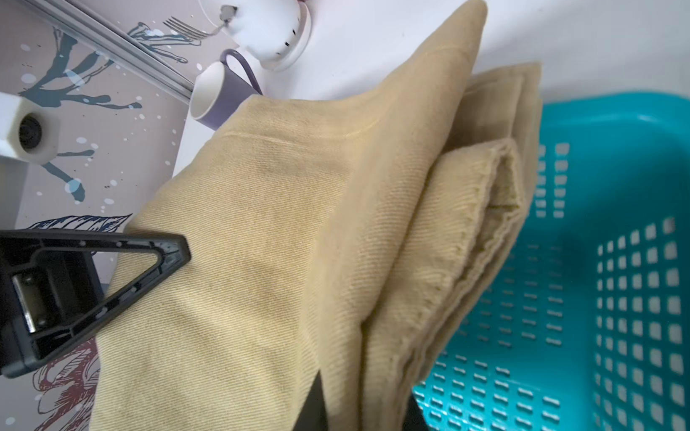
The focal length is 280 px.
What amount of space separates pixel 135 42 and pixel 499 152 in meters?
0.840

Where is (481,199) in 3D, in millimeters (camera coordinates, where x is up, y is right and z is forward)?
(4, 37, 75)

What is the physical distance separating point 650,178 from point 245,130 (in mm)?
245

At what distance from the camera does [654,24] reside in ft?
0.701

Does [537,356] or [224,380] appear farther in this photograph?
[537,356]

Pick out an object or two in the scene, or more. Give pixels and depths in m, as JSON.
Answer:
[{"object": "purple cup", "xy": [217, 98], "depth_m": 0.374}, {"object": "basket floor", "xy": [651, 276], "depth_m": 0.134}, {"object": "folded layers", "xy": [468, 232], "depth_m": 0.075}]

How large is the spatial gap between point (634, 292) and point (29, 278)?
1.009 ft

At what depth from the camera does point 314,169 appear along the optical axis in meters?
0.183

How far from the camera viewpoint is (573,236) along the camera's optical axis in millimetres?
203

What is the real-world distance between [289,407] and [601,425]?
186 mm

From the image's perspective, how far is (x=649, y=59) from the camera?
8.21 inches

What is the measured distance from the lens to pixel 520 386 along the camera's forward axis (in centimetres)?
19.9

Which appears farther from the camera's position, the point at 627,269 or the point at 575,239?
the point at 575,239

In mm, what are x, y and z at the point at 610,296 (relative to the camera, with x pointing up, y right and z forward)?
(-47, 163, 167)

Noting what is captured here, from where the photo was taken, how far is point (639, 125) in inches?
5.00

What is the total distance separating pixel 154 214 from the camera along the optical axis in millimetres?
195

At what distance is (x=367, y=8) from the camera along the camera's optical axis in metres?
0.417

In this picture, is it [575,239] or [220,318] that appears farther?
[575,239]
